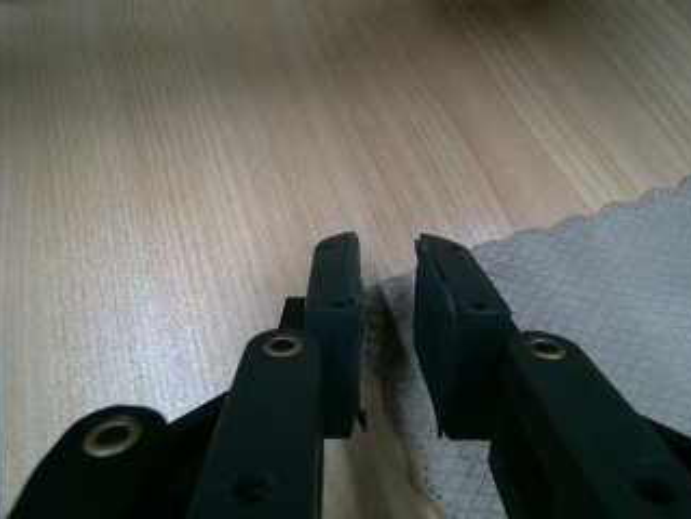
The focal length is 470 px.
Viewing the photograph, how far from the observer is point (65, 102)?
14.1 cm

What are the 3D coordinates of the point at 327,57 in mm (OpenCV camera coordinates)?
(-6, -65, 152)

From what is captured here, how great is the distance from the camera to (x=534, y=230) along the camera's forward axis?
12.4 cm

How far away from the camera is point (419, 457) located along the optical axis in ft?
0.325

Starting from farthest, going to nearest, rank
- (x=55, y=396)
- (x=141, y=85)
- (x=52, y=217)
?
(x=141, y=85), (x=52, y=217), (x=55, y=396)

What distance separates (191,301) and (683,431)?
4.56 inches

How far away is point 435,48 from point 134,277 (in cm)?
11.7

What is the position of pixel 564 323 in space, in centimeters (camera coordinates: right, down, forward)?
(5.3, 1.5, 11.3)

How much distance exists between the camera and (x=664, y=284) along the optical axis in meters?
0.118

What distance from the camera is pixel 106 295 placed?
0.114m

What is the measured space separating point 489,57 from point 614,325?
94 millimetres

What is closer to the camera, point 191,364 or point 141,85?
point 191,364

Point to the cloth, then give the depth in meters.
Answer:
(646, 282), 0.118 meters

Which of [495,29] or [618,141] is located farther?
[495,29]

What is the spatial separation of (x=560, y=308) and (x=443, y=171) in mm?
48

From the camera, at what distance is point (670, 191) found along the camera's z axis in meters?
0.131

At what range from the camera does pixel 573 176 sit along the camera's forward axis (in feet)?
0.435

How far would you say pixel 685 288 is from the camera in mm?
117
